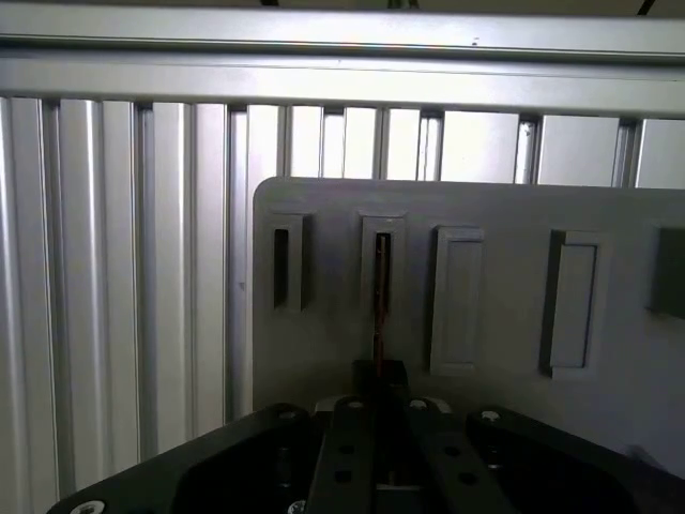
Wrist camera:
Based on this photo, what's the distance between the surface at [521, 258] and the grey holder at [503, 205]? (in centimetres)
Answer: It's about 2.2 centimetres.
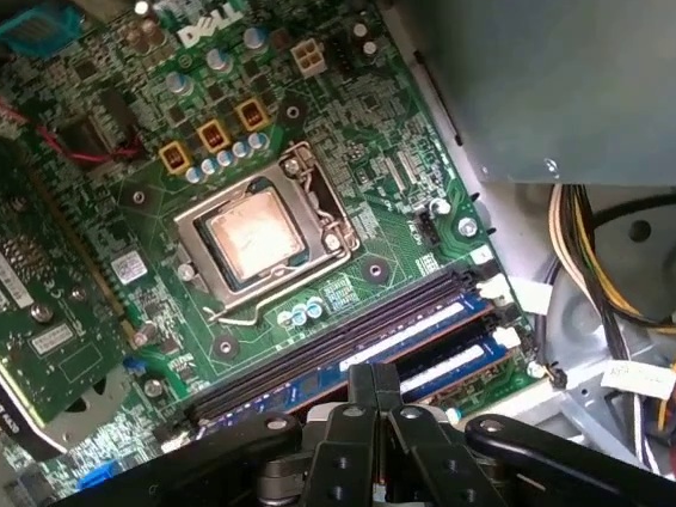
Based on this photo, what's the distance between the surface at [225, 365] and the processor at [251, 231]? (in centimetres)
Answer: It's about 6.3 centimetres.
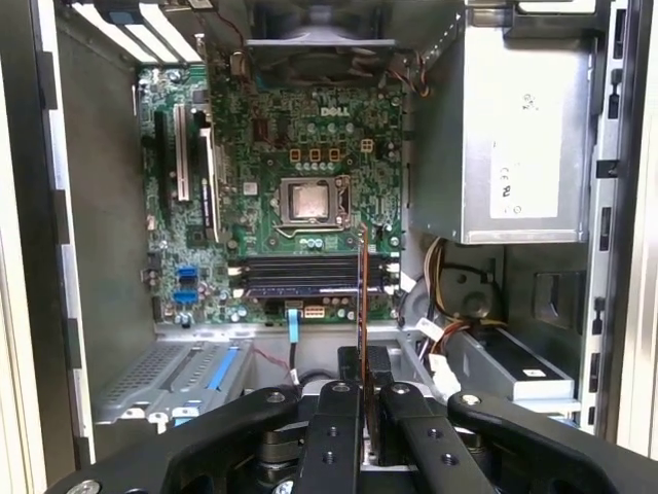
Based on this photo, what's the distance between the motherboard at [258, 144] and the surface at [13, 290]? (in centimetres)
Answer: It's about 22.7 centimetres.
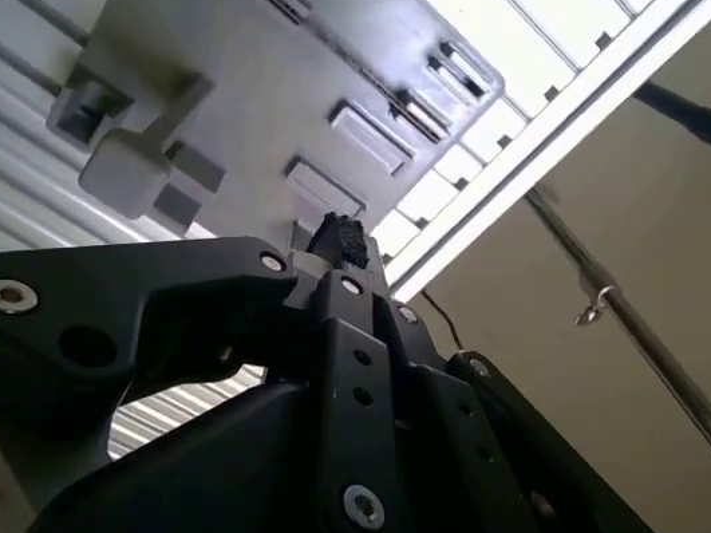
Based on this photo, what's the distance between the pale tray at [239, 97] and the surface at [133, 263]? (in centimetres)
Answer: It's about 26.7 centimetres.
